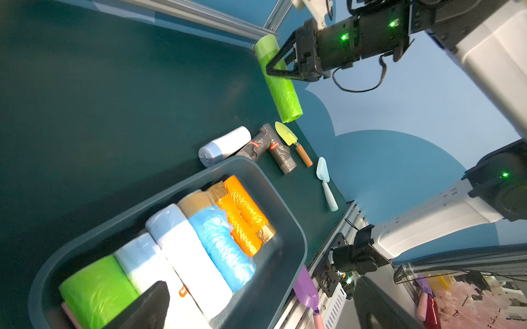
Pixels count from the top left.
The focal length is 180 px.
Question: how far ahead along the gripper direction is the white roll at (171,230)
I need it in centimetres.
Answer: 12.3 cm.

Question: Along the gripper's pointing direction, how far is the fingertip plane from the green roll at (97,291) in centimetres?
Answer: 5.0 cm.

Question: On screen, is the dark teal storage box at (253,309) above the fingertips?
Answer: No.

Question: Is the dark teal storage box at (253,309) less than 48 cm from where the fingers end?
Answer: Yes.

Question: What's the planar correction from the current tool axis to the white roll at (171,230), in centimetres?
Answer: Left by 11.5 cm and down by 7.7 cm.

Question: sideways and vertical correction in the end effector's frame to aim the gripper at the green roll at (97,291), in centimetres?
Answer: Left by 15.7 cm and down by 8.4 cm.

